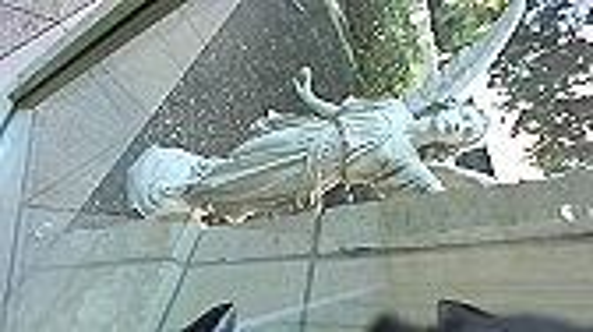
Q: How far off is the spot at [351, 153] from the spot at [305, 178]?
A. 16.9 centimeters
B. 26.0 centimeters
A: A. 16.9 centimeters
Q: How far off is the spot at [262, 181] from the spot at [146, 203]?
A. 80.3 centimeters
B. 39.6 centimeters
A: B. 39.6 centimeters
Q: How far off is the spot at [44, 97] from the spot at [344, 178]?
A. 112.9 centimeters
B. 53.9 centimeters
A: A. 112.9 centimeters
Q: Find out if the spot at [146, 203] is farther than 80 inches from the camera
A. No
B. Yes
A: A. No
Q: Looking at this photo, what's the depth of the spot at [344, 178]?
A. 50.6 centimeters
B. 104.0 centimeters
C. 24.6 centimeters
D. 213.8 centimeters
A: B. 104.0 centimeters
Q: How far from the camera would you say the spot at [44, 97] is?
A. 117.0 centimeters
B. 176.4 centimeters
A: A. 117.0 centimeters
